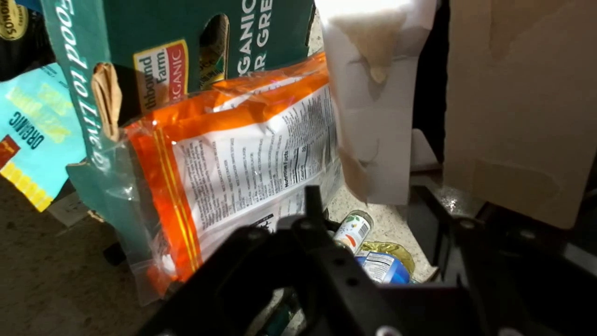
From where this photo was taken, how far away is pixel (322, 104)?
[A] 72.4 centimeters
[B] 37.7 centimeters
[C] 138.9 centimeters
B
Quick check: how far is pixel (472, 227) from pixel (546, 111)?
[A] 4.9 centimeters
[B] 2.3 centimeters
A
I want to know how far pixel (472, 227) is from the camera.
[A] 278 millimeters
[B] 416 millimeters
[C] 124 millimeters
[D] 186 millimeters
C
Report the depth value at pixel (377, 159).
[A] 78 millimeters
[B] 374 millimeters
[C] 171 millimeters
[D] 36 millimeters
C
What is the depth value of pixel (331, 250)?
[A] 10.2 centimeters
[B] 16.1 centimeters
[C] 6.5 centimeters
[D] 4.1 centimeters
A
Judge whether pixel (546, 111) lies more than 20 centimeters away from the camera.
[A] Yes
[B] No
B
